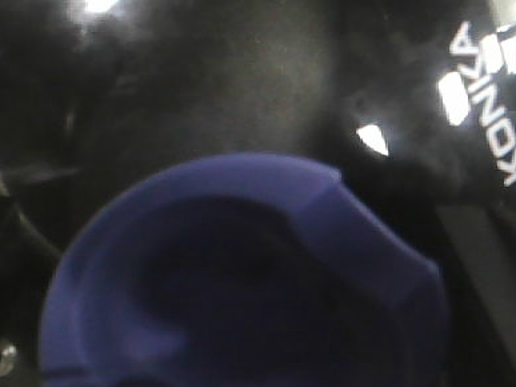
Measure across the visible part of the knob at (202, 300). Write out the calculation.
Real span ≈ 5.8 cm
Edges: (46, 300), (446, 300)
Apparent span = 446 − 46 = 400 px
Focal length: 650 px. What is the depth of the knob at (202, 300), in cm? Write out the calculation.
Depth = focal length × real span / apparent span = 650 × 5.8 / 400 = 9.4 cm
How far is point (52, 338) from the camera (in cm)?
9.4
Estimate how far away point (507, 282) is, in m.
0.09
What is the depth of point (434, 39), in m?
0.18
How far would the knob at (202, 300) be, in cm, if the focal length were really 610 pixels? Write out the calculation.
Depth = focal length × real span / apparent span = 610 × 5.8 / 400 = 8.8 cm
